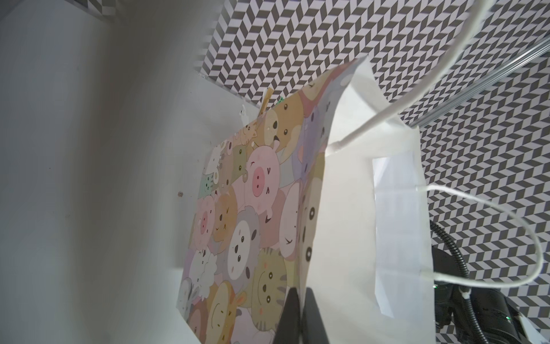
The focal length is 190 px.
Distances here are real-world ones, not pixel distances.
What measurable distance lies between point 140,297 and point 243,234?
30.1 cm

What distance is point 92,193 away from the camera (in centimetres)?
33.5

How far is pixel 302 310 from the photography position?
0.080 metres

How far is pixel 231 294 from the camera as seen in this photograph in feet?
0.525

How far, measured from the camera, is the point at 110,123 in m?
0.391

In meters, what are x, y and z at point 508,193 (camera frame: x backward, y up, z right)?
(-0.639, -0.009, 0.703)

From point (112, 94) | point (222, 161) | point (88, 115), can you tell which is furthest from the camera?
point (112, 94)

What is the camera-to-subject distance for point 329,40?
1.870ft

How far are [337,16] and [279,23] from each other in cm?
15.8

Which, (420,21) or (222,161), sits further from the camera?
(420,21)

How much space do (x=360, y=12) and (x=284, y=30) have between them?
0.208m

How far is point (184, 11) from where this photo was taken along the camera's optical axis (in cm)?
48.2

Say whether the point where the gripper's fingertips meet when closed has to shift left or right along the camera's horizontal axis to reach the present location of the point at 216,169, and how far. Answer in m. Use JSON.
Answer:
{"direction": "left", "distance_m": 0.104}

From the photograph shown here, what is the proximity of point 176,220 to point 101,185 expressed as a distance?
5.31 inches

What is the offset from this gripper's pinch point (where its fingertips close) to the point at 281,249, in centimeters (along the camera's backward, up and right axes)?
(-3.0, 1.4, -0.9)

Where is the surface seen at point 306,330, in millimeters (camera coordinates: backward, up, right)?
(-68, -47, 3)

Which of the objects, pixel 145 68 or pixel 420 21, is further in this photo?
pixel 420 21

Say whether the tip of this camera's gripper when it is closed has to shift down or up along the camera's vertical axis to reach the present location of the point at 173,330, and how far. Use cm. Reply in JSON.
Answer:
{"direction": "down", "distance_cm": 18.2}

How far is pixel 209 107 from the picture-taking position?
566mm

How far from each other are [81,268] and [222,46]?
57.3 cm

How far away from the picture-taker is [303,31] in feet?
1.779

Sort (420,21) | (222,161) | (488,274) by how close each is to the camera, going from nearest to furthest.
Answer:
(222,161), (420,21), (488,274)

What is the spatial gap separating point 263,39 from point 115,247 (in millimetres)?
584

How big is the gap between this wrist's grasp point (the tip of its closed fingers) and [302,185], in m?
0.059

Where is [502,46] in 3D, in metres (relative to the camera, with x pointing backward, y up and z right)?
(-0.626, 0.441, 0.667)

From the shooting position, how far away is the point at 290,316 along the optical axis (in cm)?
7.2

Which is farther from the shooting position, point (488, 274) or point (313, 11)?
point (488, 274)
